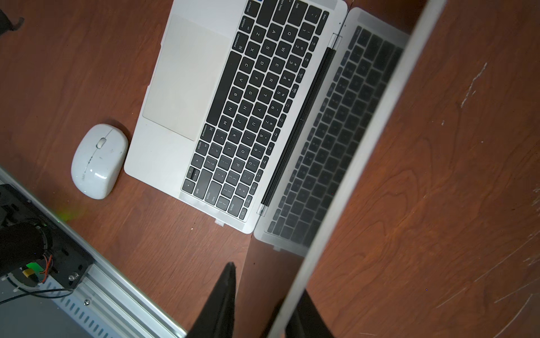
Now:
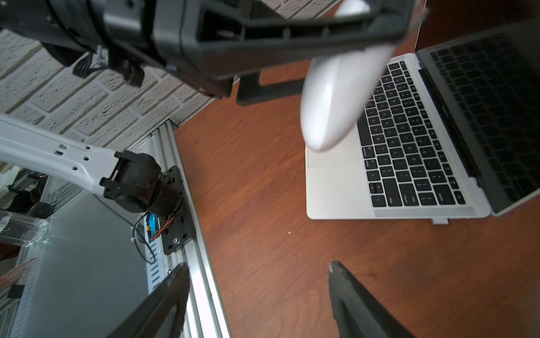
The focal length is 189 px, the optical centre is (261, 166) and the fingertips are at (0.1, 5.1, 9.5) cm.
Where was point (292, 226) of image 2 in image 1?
[193, 222]
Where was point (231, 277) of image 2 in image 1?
[153, 282]
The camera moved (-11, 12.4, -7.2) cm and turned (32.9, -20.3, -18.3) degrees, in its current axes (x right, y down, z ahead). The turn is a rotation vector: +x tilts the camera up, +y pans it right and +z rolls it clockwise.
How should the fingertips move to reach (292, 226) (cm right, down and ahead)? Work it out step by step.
In image 1: (193, 222)
Lens distortion: small
Without the rotation = (193, 222) rotated by (-32.9, 20.3, 18.3) degrees = (213, 343)
Parallax in y = 343 - 226 = 117 px
Pixels from centre = 343 - 166 = 177 px
Depth = (focal length × move down - pixels from centre × move ahead) / parallax = (189 × 12.4 - 177 × (-7.2)) / 117 = (2343.6 - (-1274.4)) / 117 = 3618 / 117 = 30.9 cm
Right of the camera ≈ 5.0 cm
Down from the camera ≈ 9.2 cm
From the fingertips = (right, down, depth) - fingertips = (5.0, 9.2, 30.9) - (0.1, 5.1, 9.5) = (4.9, 4.1, 21.4) cm
Between the fingers? no
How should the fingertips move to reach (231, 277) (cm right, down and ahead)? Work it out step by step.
In image 1: (153, 282)
Lens distortion: small
Without the rotation = (153, 282) rotated by (-32.9, 20.3, 18.3) degrees = (128, 413)
Parallax in y = 413 - 277 = 136 px
Pixels from centre = 413 - 166 = 247 px
Depth = (focal length × move down - pixels from centre × move ahead) / parallax = (189 × 12.4 - 247 × (-7.2)) / 136 = (2343.6 - (-1778.4)) / 136 = 4122 / 136 = 30.3 cm
Right of the camera ≈ -4.8 cm
Down from the camera ≈ 16.6 cm
From the fingertips = (right, down, depth) - fingertips = (-4.8, 16.6, 30.3) - (0.1, 5.1, 9.5) = (-4.9, 11.5, 20.8) cm
Between the fingers? no
